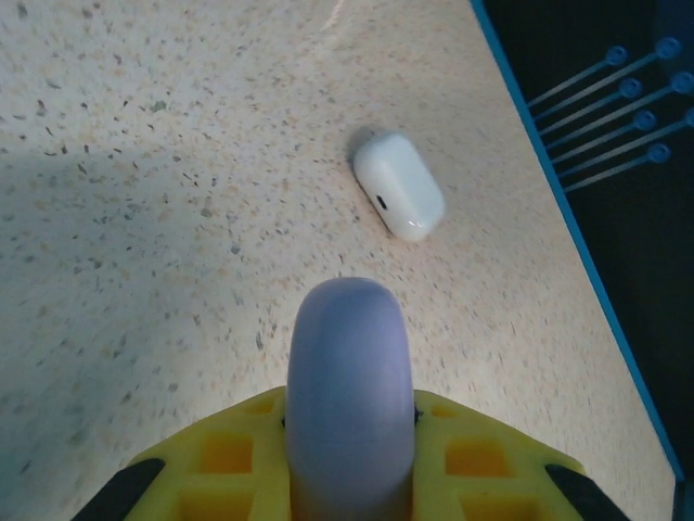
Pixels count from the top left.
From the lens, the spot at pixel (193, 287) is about 14.7 cm away.
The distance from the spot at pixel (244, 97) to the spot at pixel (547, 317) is 28.1 cm.
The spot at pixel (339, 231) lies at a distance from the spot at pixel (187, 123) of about 8.2 cm.
